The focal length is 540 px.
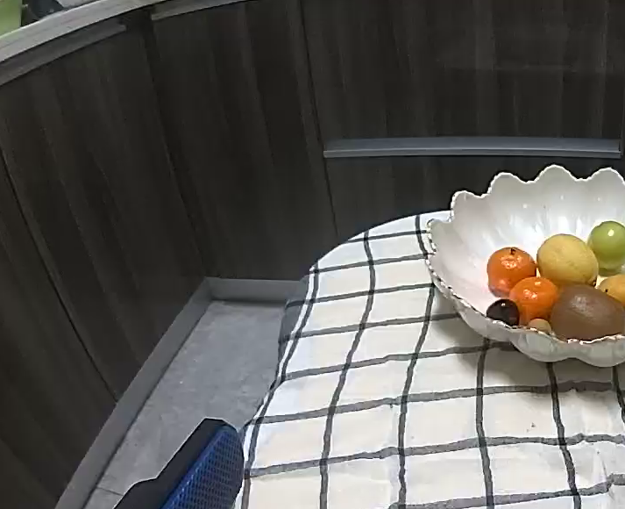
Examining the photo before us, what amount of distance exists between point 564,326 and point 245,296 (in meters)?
1.094

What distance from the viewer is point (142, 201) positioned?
1171 millimetres

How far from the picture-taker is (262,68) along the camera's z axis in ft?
3.455

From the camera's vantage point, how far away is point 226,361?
1268mm

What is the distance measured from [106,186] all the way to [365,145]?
541 millimetres

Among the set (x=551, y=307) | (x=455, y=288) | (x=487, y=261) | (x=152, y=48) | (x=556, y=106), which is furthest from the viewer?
(x=152, y=48)

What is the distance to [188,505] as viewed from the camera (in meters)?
0.089

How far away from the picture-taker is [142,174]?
1164 mm

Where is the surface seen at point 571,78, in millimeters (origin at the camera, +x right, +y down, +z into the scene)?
(450, -325, 854)

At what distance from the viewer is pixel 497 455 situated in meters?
0.353

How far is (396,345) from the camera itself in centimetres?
47.8

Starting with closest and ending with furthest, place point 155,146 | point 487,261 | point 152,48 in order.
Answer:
point 487,261 < point 152,48 < point 155,146

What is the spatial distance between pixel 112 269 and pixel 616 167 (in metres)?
1.035

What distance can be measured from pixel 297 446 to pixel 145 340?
2.871ft

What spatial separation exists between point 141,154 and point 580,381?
1023 millimetres

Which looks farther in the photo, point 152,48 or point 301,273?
point 301,273

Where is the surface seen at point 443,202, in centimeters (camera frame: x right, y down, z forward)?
(26.7, -10.8, 107.9)

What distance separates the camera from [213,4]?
100.6 centimetres

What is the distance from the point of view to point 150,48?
43.60 inches

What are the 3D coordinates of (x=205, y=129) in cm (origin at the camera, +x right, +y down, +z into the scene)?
(-24.8, -27.4, 117.8)

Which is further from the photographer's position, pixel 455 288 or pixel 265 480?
pixel 455 288

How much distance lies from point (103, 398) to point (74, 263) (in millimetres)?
282

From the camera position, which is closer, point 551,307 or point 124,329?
point 551,307
